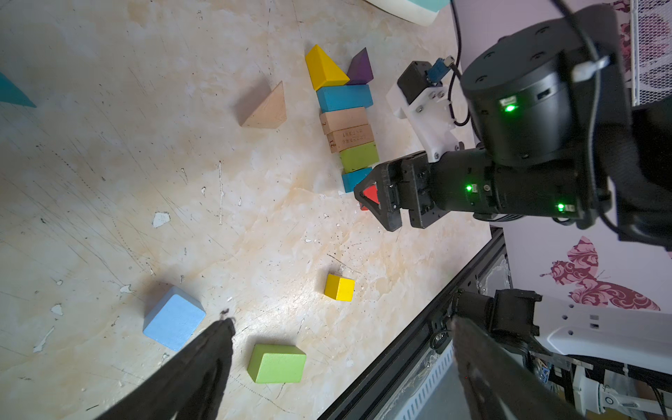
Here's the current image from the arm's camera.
Which of the light blue block seen at (173, 320) or the yellow wooden cube seen at (339, 289) could a straight wire from the camera reach using the shorter length? the light blue block
In the image, which direction should the light blue block seen at (173, 320) be nudged to increase its distance from the yellow wooden cube seen at (339, 289), left or right? left
